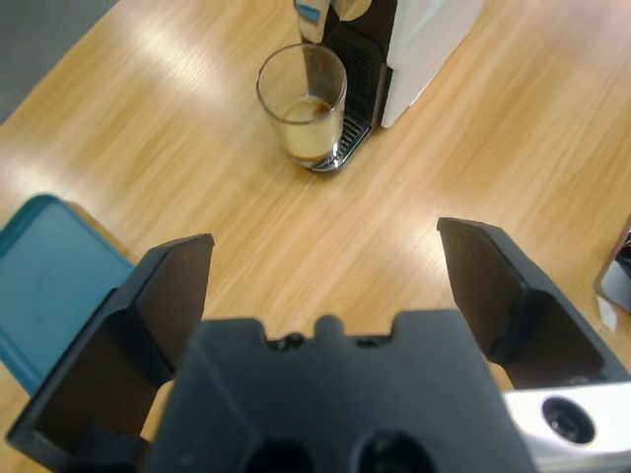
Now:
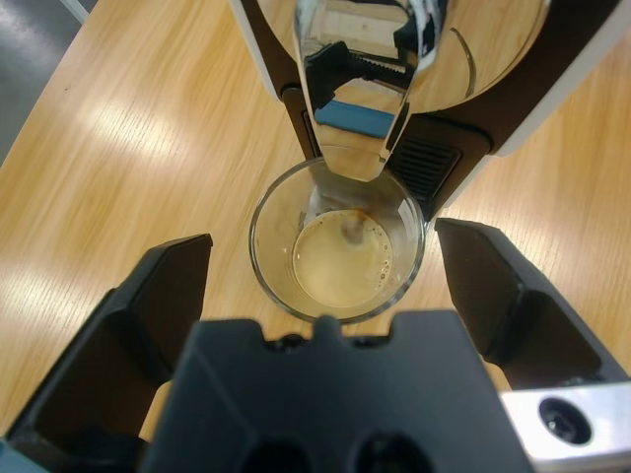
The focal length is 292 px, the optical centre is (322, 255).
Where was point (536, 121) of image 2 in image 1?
[394, 41]
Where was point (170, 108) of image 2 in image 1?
[227, 18]
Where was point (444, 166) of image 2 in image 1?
[366, 69]
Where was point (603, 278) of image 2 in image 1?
[467, 198]
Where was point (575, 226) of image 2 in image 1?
[461, 163]
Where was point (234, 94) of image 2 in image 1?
[274, 20]
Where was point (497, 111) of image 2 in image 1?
[379, 32]
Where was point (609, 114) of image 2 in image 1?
[514, 102]
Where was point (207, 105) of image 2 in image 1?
[253, 23]
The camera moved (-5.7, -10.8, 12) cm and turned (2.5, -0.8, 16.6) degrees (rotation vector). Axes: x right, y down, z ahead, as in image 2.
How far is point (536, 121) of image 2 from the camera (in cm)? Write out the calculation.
Same point in image 1: (394, 41)
Lens distortion: small
With the camera's turn undone = (394, 41) rotated by (-2.5, 0.8, -16.6) degrees = (335, 48)
Disparity in x = 335 - 536 = -201 px
Pixels from centre = 335 - 322 = 13 px
Depth = (focal length * move right - pixels from centre * move ahead) / disparity = (292 * (-5.7) - 13 * 12) / (-201) = (-1664.4 - 156) / (-201) = -1820.4 / (-201) = 9.1 cm
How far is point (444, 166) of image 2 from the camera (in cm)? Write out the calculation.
Same point in image 1: (366, 69)
Lens distortion: small
With the camera's turn undone = (366, 69) rotated by (-2.5, 0.8, -16.6) degrees = (317, 81)
Disparity in x = 317 - 444 = -127 px
Pixels from centre = 317 - 322 = -5 px
Depth = (focal length * move right - pixels from centre * move ahead) / disparity = (292 * (-5.7) - (-5) * 12) / (-127) = (-1664.4 - (-60)) / (-127) = -1604.4 / (-127) = 12.6 cm
